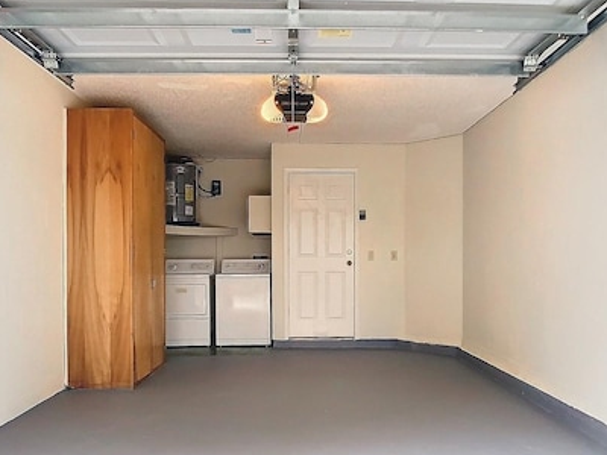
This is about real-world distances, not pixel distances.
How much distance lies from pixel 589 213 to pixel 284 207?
3.79 meters

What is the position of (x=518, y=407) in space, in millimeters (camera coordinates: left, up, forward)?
(-1486, -1248, 3733)

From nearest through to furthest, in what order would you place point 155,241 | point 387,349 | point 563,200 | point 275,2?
point 275,2 < point 563,200 < point 155,241 < point 387,349

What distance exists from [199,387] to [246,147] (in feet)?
10.3

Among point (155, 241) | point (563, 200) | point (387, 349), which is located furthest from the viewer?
point (387, 349)

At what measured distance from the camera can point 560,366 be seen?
349 centimetres

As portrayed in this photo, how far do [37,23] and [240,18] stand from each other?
113 centimetres

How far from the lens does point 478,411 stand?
3.63 m

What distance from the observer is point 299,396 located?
4.03 metres

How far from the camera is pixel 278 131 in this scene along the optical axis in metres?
5.75

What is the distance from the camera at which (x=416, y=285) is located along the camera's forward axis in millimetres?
6227

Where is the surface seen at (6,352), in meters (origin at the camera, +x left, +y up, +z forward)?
(1.81, -0.77, 3.30)

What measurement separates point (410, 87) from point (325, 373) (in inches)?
100

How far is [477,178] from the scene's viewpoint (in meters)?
5.40

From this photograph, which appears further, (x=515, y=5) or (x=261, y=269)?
(x=261, y=269)

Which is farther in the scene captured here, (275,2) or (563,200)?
(563,200)

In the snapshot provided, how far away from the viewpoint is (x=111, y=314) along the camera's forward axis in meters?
4.25

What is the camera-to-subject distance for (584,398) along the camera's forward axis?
3154 millimetres

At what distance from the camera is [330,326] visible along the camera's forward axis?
21.1 feet

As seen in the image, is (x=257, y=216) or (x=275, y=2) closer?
(x=275, y=2)

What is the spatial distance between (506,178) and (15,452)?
4005 mm

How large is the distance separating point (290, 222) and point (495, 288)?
2569 millimetres

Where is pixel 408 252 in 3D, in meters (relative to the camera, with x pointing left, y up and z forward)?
(-1.22, -0.30, 6.35)
